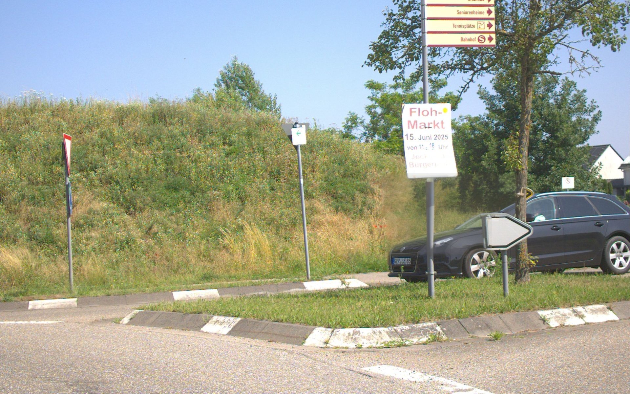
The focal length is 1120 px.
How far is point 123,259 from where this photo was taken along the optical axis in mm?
24963

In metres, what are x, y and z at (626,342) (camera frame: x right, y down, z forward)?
(2.87, 1.36, 10.28)

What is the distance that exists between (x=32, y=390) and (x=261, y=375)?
1765 mm

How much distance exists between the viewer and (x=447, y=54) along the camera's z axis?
47.0ft

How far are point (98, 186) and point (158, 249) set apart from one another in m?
3.05

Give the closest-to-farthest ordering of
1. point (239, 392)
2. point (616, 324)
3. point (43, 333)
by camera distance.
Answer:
point (239, 392) → point (616, 324) → point (43, 333)

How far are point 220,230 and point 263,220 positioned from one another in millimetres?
1208

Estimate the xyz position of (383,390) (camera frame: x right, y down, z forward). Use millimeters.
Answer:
(511, 1422, 8146)

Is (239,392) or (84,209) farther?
(84,209)

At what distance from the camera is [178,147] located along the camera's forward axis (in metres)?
29.5

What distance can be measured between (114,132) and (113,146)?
0.65 meters

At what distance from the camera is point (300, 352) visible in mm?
10101

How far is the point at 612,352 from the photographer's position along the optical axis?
31.6 ft

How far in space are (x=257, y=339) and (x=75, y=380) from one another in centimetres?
280

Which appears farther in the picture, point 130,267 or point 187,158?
point 187,158

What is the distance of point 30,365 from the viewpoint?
31.2 ft

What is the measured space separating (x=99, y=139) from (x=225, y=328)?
18.5 meters

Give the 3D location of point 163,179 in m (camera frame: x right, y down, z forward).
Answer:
(-3.76, -0.33, 28.29)

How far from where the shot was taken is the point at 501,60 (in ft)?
46.1

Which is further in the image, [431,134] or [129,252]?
[431,134]

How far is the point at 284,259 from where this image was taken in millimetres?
25299

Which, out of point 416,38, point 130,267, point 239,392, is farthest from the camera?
point 130,267

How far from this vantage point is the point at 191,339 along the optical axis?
11.4 m
